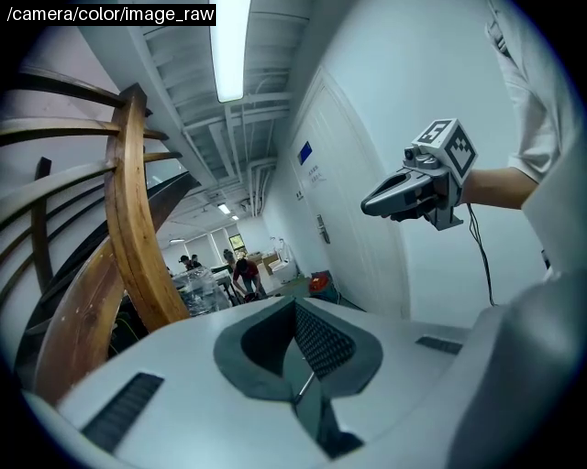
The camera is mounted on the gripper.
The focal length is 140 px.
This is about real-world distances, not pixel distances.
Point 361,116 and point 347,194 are 54.6cm apart.
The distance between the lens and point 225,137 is 131.2cm.
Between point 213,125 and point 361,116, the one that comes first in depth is point 361,116.
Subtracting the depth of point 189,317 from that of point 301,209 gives 149.5cm.
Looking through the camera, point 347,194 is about 100.4cm away.
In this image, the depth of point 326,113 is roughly 81.4cm.
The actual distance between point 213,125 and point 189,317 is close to 155.8cm.
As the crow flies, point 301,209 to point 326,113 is 130.4cm.
